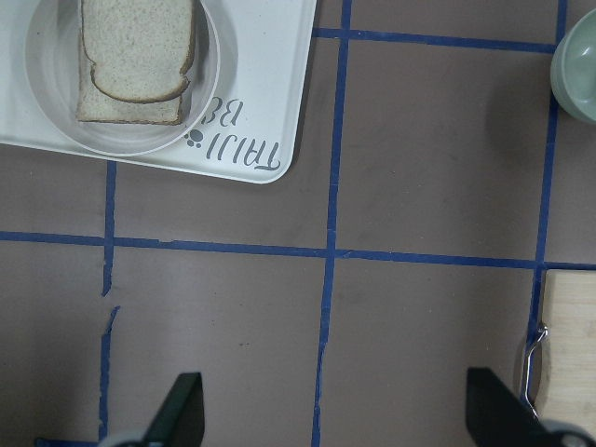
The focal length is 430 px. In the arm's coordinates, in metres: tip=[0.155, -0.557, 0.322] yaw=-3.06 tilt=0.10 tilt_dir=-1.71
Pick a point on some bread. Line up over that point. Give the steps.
Bread: at (137, 41)
Spot straight below the gripper: (305, 271)
Offset right in the image: about -0.160 m
Offset up in the image: about 0.235 m
Image right, in the arm's axes = (cos(yaw), sin(yaw)) = (cos(-3.06), sin(-3.06)) = (-0.997, -0.082)
Image up, in the arm's axes = (-sin(yaw), cos(yaw)) = (0.082, -0.997)
Move = offset right * image right + offset up * image up = -0.160 * (-0.997, -0.082) + 0.235 * (0.082, -0.997) = (0.179, -0.221) m
Goal = tip + move = (0.155, -0.557) + (0.179, -0.221) = (0.334, -0.778) m
Length of the move = sqrt(0.179^2 + (-0.221)^2) = 0.284 m
Lined up before the move (within 0.02 m)? 0.284 >= 0.02, so no
